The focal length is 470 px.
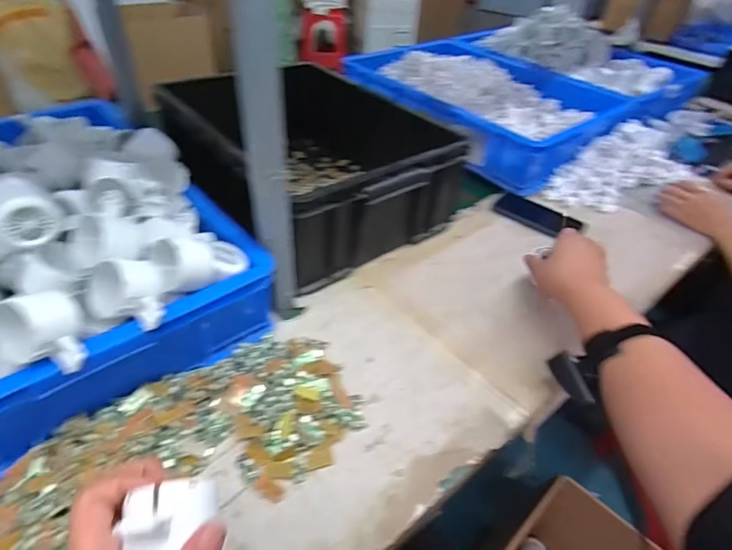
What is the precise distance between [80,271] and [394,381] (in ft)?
1.196

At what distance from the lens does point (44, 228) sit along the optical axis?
480mm

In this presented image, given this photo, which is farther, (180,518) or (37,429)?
(37,429)

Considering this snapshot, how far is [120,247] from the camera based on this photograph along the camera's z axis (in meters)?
0.483

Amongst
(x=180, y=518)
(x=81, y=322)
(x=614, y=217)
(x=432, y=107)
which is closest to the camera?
(x=180, y=518)

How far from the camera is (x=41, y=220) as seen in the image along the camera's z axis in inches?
18.68

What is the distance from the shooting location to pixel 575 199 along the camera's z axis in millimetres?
954

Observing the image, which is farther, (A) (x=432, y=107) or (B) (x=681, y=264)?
(A) (x=432, y=107)

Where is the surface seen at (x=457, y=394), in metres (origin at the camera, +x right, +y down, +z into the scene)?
(0.111, 0.145, 0.567)

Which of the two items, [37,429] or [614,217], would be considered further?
[614,217]

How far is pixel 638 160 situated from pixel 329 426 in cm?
91.9

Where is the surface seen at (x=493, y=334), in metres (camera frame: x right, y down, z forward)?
(0.180, 0.083, 0.655)

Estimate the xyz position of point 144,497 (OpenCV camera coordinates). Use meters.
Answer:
(-0.139, 0.140, 0.292)

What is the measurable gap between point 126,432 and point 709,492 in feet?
1.755

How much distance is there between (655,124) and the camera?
1217mm

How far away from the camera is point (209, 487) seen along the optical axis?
31.0 centimetres

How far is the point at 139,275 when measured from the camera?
1.504 feet

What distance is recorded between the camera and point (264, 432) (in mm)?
504

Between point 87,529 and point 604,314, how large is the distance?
1.679 feet

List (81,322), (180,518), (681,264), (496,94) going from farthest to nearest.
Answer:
(496,94) > (681,264) > (81,322) > (180,518)

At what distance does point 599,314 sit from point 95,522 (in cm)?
50.7

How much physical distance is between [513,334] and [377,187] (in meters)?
0.280

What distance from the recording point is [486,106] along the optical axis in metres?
1.174
